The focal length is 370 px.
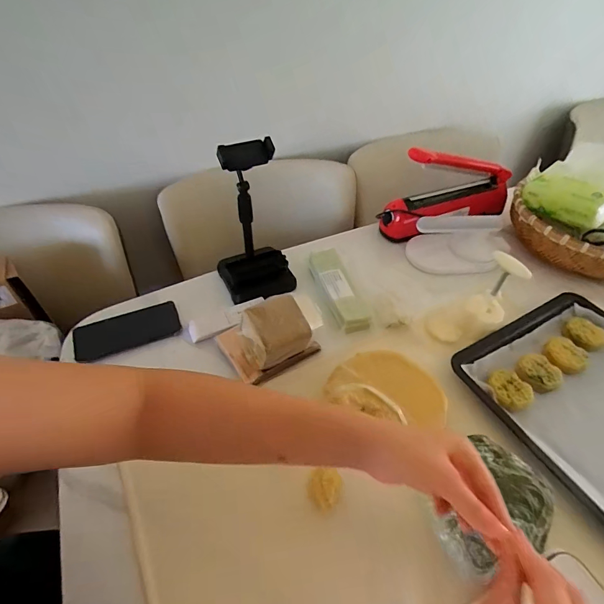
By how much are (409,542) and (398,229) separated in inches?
22.23

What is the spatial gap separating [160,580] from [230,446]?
0.186m

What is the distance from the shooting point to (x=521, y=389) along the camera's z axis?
0.520m

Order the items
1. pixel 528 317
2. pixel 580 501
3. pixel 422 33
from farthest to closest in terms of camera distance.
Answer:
pixel 422 33, pixel 528 317, pixel 580 501

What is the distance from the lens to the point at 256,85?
2.539ft

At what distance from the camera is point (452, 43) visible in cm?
95.2

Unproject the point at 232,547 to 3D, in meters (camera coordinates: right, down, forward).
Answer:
(-0.077, 0.273, 0.408)

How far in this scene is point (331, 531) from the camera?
41.8 cm

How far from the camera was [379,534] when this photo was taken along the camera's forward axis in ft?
1.353

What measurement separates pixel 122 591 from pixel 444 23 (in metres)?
1.195

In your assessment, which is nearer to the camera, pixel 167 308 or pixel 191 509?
pixel 191 509

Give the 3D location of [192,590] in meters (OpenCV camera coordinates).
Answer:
(-0.115, 0.304, 0.387)

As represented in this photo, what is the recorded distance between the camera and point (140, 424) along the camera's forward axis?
1.062ft

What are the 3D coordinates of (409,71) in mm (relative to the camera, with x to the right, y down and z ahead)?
(296, -635, 1013)

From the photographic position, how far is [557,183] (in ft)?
2.190

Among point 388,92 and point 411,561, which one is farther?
point 388,92

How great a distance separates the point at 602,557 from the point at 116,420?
20.45 inches

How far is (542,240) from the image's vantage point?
69.7 cm

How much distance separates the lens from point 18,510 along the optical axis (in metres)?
0.634

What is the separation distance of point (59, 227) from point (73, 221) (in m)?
0.033

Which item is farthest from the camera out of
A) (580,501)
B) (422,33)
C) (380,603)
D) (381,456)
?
(422,33)

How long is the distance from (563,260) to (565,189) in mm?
129

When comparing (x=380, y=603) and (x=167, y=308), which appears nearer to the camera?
(x=380, y=603)
